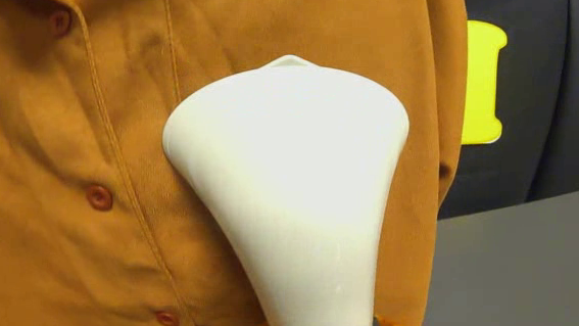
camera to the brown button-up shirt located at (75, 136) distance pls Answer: 13.4 cm
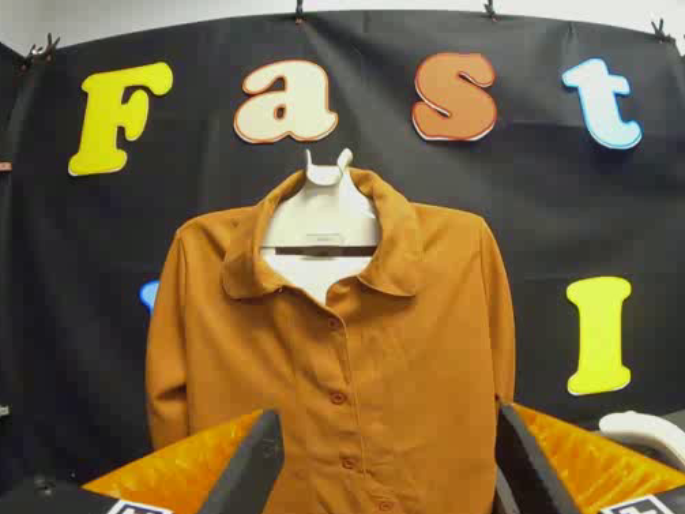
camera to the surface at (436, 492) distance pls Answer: 43.3 cm
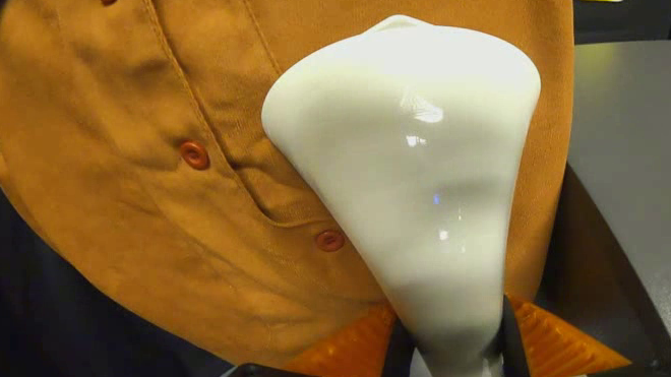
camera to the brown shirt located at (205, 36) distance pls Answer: 10.7 cm
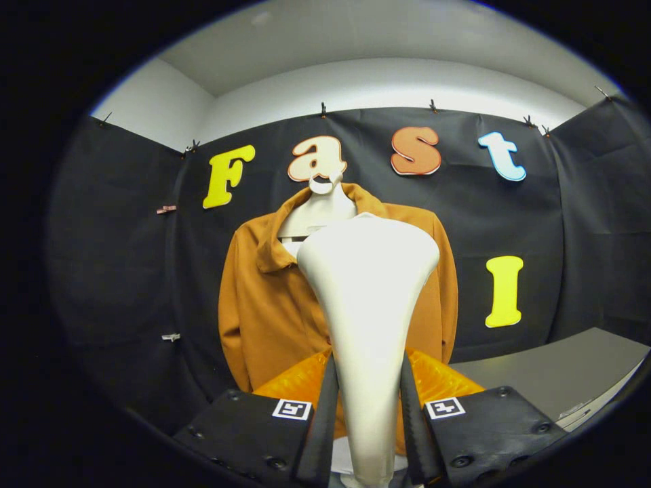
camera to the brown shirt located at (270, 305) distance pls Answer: 34.9 cm
